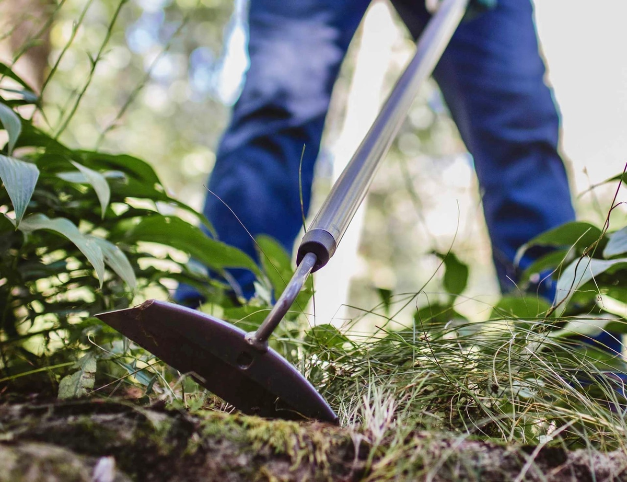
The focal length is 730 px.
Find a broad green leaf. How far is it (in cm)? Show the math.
Position in the image: (187, 242)
Edge pixels: (118, 231), (260, 272)
Size in the image = sqrt((260 - 118)^2 + (272 - 231)^2) = 148 px
Actual size: about 14.8 cm
Distance from the camera = focal length * actual size / size in the image = 730 * 14.8 / 148 = 73.0 cm
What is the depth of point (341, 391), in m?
0.592
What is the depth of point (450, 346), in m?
0.599
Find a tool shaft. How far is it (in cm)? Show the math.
Position in the image: (282, 304)
Edge pixels: (254, 347), (313, 254)
Size in the image = sqrt((313 - 254)^2 + (347 - 254)^2) = 110 px
Actual size: about 7.3 cm
Distance from the camera = focal length * actual size / size in the image = 730 * 7.3 / 110 = 48.4 cm
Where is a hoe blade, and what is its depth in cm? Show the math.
Position in the image: (222, 359)
Edge pixels: (97, 314), (336, 420)
Size in the image = sqrt((336 - 97)^2 + (420 - 314)^2) = 261 px
Actual size: about 17.9 cm
Distance from the camera = focal length * actual size / size in the image = 730 * 17.9 / 261 = 50.1 cm
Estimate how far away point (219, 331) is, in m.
0.496
